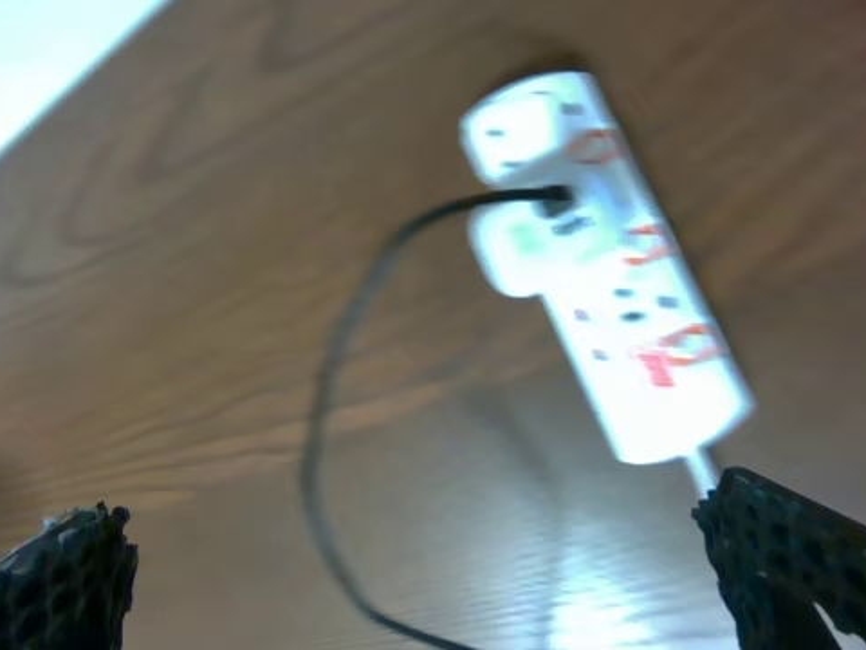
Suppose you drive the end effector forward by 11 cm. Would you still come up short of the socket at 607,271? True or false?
true
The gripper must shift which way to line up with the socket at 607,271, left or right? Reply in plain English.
The socket at 607,271 is positioned to the gripper's right.
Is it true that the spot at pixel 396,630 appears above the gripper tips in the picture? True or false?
False.
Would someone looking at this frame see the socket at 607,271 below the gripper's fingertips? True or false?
False.
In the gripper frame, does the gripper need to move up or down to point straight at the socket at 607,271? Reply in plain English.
Go down.
